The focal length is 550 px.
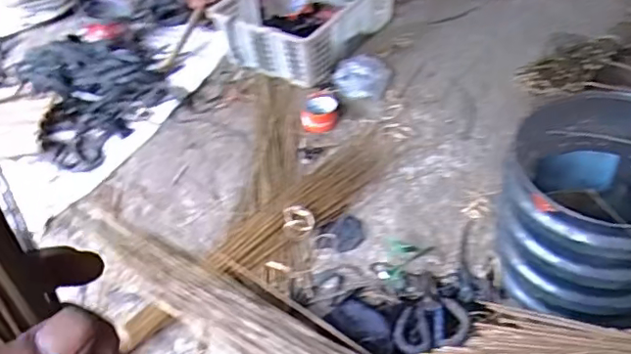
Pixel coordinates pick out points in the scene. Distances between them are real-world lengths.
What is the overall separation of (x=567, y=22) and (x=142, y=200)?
109.7 cm

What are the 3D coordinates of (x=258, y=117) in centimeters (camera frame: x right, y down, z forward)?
(-13.8, -14.3, 133.8)

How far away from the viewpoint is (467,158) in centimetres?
112.9

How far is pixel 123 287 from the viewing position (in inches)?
40.00

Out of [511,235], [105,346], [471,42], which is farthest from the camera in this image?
[471,42]

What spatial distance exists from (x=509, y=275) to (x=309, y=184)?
0.45 meters

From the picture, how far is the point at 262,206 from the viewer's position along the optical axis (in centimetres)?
112.3

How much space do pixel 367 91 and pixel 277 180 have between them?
321 millimetres

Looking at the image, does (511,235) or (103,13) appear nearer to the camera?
(511,235)

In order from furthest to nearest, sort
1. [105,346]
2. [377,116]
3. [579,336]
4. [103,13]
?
[103,13], [377,116], [579,336], [105,346]

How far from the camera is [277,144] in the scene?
1.25 meters

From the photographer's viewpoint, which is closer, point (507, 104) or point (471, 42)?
point (507, 104)

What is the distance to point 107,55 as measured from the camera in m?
1.50

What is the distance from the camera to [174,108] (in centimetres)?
139.8

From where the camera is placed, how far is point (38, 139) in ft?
4.33

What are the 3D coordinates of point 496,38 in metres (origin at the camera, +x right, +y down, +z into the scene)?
(0.463, -0.355, 1.421)

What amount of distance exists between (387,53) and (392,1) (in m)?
0.19

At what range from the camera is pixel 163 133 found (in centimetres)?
134.4

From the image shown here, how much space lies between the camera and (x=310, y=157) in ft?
3.94

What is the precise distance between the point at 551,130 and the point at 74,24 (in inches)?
57.41

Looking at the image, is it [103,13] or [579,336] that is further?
[103,13]

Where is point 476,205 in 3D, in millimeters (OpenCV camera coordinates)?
(304, 54, 1045)

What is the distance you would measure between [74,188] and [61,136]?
0.19 m
